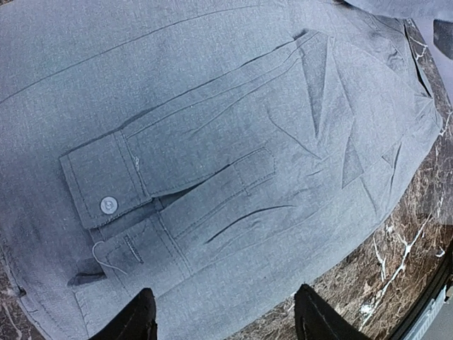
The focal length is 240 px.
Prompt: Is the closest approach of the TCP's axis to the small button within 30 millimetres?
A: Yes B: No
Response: B: No

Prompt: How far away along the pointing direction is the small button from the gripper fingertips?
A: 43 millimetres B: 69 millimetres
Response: B: 69 millimetres

